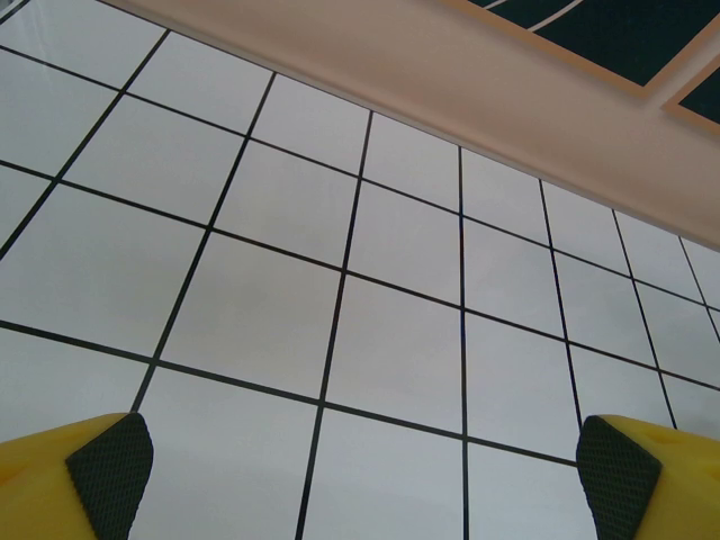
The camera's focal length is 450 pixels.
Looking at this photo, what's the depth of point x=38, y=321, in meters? Around 0.240 m
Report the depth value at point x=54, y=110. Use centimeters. Around 31.4 cm
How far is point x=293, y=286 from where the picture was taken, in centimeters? Around 30.8 cm
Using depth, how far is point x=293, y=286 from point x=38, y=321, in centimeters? Around 14.7 cm
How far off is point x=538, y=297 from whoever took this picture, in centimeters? Around 38.7 cm
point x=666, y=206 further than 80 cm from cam No
